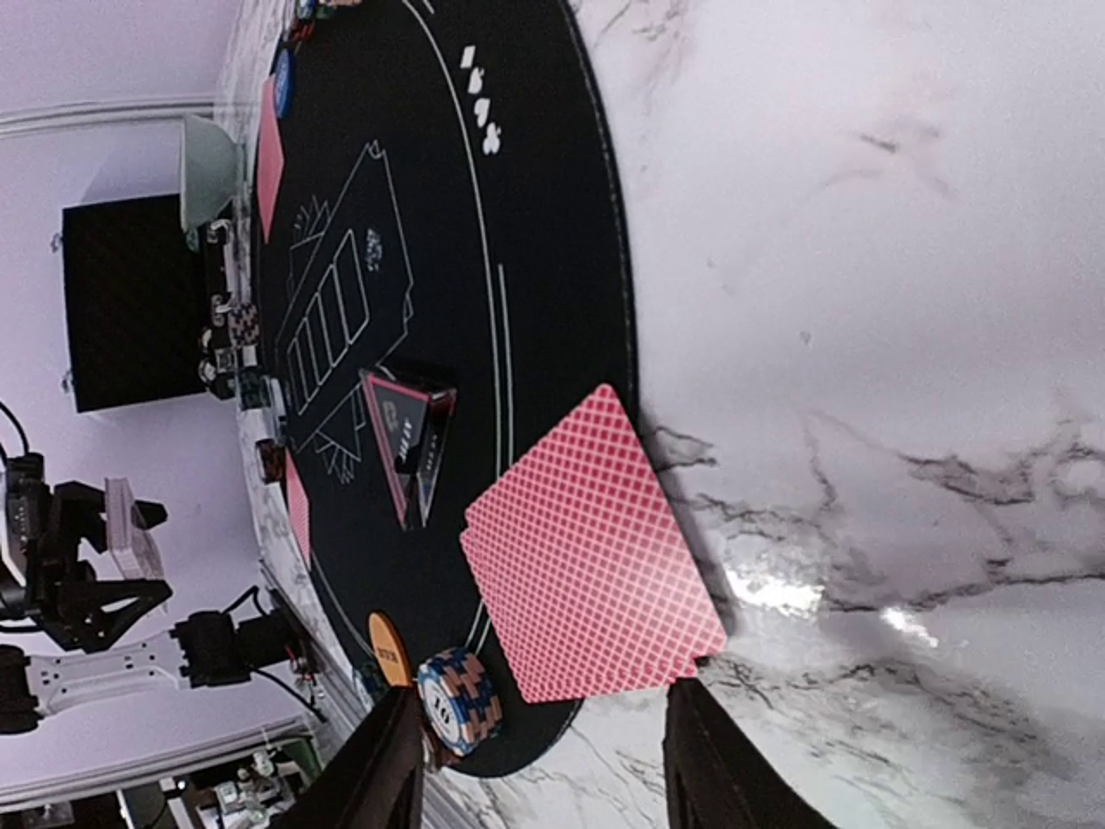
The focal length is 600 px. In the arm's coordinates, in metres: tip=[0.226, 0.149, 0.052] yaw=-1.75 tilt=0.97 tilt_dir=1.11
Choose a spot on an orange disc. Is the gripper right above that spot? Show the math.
Orange disc: at (389, 648)
Going straight down, the gripper lands at: (709, 624)
Gap right in the image ~ -0.194 m
Gap up in the image ~ -0.118 m
Image right, in the arm's axes = (cos(yaw), sin(yaw)) = (cos(-1.75), sin(-1.75)) = (-0.178, -0.984)
Image up, in the arm's axes = (-sin(yaw), cos(yaw)) = (0.984, -0.178)
Move = gap right * image right + gap up * image up = -0.194 * (-0.178, -0.984) + (-0.118) * (0.984, -0.178) = (-0.082, 0.212) m
Target = tip + move = (0.226, 0.149) + (-0.082, 0.212) = (0.144, 0.361) m
Distance to move = sqrt((-0.082)**2 + 0.212**2) = 0.227 m
Lined up (within 0.02 m)? 0.227 >= 0.02, so no
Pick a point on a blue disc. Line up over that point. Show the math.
Blue disc: at (285, 69)
Going straight down, the gripper lands at: (709, 624)
Gap right in the image ~ -0.326 m
Gap up in the image ~ 0.216 m
Image right, in the arm's axes = (cos(yaw), sin(yaw)) = (cos(-1.75), sin(-1.75)) = (-0.178, -0.984)
Image up, in the arm's axes = (-sin(yaw), cos(yaw)) = (0.984, -0.178)
Move = gap right * image right + gap up * image up = -0.326 * (-0.178, -0.984) + 0.216 * (0.984, -0.178) = (0.271, 0.282) m
Target = tip + move = (0.226, 0.149) + (0.271, 0.282) = (0.497, 0.431) m
Distance to move = sqrt(0.271**2 + 0.282**2) = 0.391 m
Lined up already (within 0.02 m)? 0.391 >= 0.02, so no
